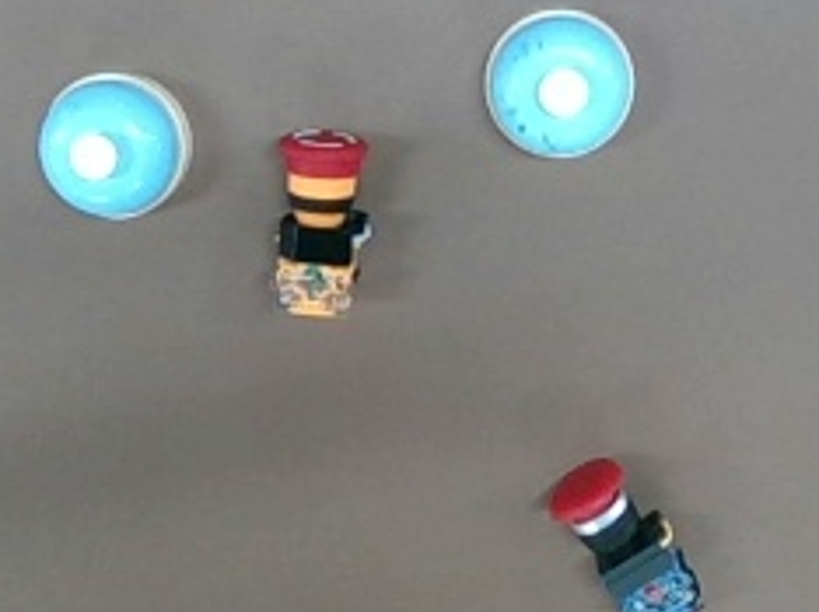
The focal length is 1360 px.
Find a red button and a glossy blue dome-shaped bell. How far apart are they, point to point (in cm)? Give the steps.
Red button: pixel (589, 487), depth ≈ 61.0 cm
Glossy blue dome-shaped bell: pixel (113, 131), depth ≈ 56.5 cm
Offset in the image plane ≈ 25.6 cm
Depth offset = 61.0 − 56.5 = 4.5 cm
Distance = √(offset in the image plane² + depth offset²) = √(25.6² + 4.5²) = 26.0 cm
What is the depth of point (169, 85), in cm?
59.8
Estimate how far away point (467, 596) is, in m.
0.643
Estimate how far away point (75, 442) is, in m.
0.631
